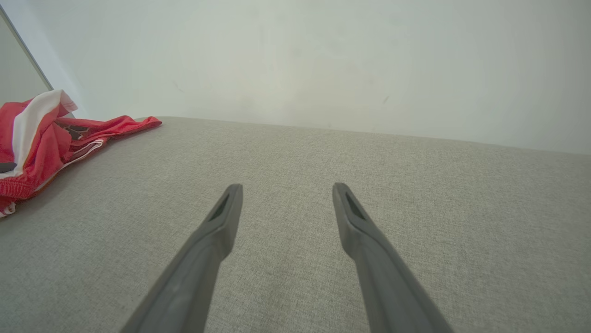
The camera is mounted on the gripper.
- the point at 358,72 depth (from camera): 17.1 in
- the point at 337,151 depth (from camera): 11.7 in
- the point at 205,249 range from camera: 2.8 in
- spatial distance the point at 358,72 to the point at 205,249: 17.5 in
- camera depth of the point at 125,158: 13.3 in
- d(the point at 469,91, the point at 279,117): 15.0 in
